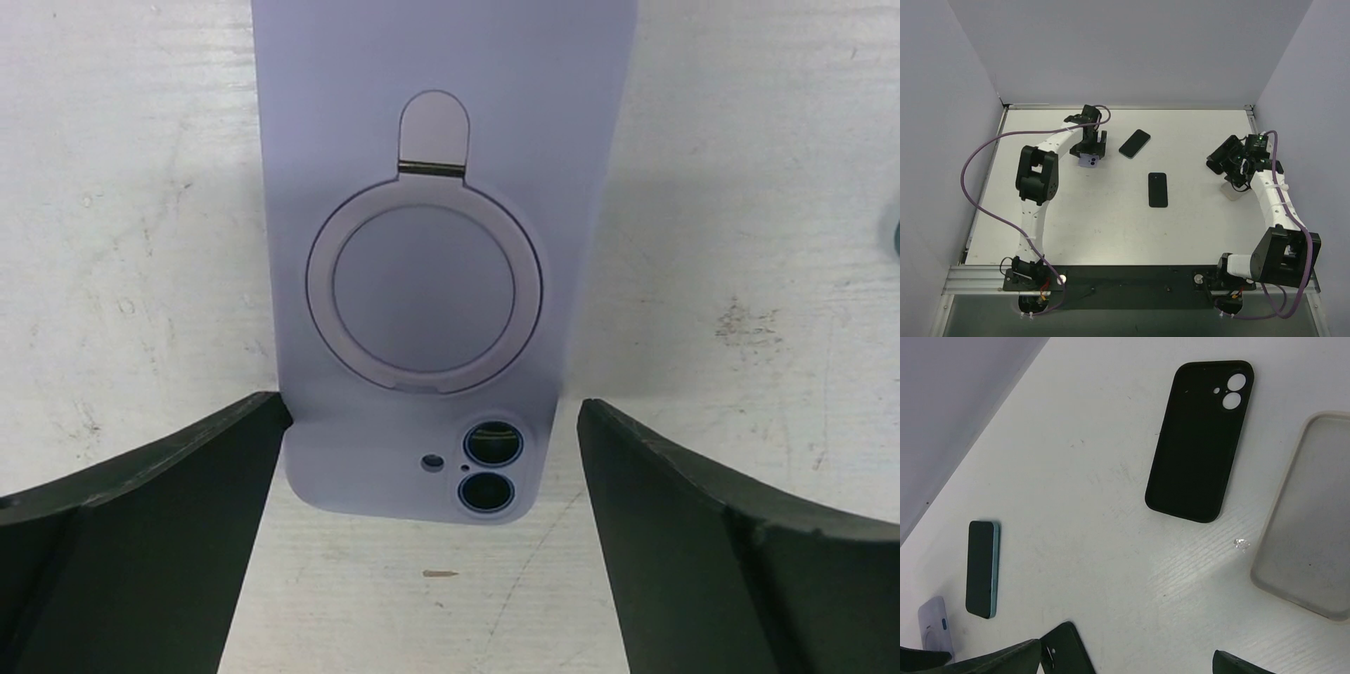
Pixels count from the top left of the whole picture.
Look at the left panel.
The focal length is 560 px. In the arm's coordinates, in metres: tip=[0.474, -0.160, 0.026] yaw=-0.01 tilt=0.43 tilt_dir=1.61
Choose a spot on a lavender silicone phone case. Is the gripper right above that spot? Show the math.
Lavender silicone phone case: at (445, 156)
Spot straight below the gripper: (428, 406)
Offset right in the image ≈ 0.004 m
Offset up in the image ≈ 0.065 m
Image right, in the arm's axes = (cos(yaw), sin(yaw)) = (cos(-0.01), sin(-0.01)) = (1.000, -0.010)
Image up, in the arm's axes = (-sin(yaw), cos(yaw)) = (0.010, 1.000)
Move = offset right × image right + offset up × image up = 0.004 × (1.000, -0.010) + 0.065 × (0.010, 1.000) = (0.005, 0.065) m
New position = tip + move = (0.474, -0.160) + (0.005, 0.065) = (0.479, -0.095) m
Distance to move = √(0.005² + 0.065²) = 0.065 m
Lined up (within 0.02 m)? 0.065 ≥ 0.02, so no
